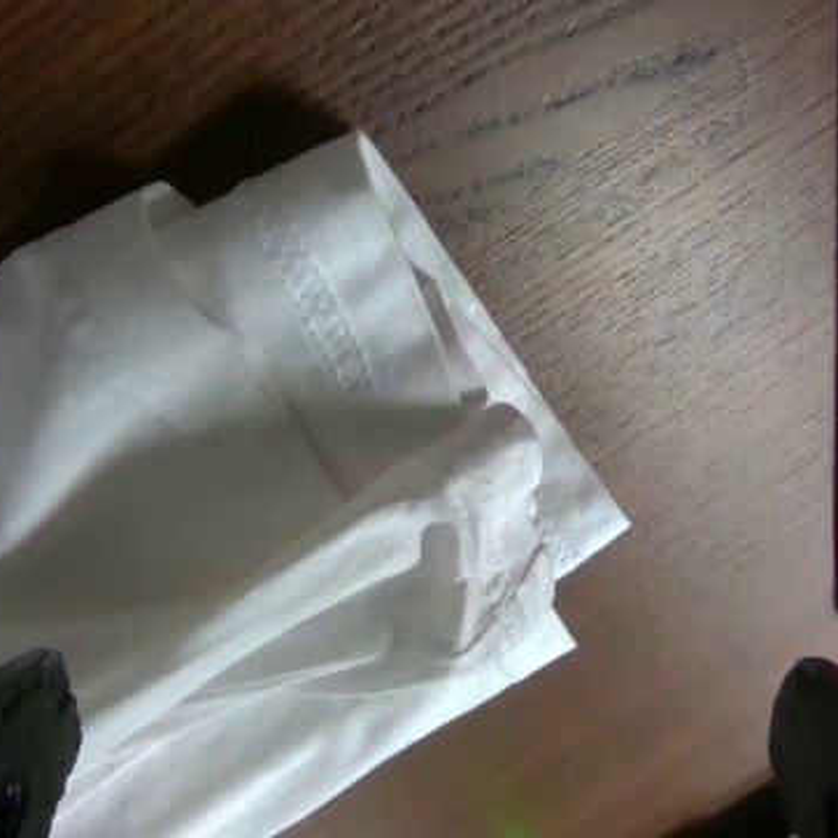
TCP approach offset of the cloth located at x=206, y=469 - 49 mm
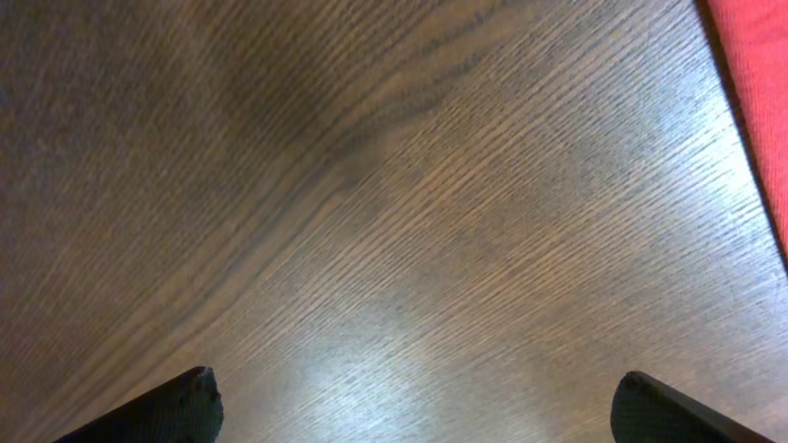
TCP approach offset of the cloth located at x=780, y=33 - 66 mm
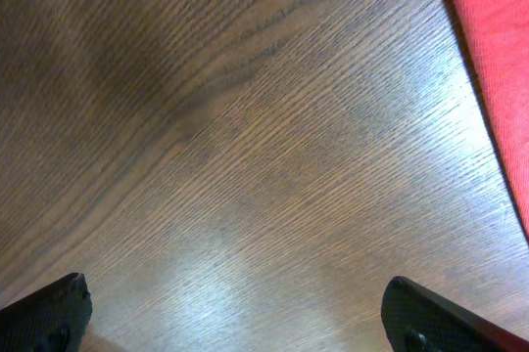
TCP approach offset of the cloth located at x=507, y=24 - 66 mm
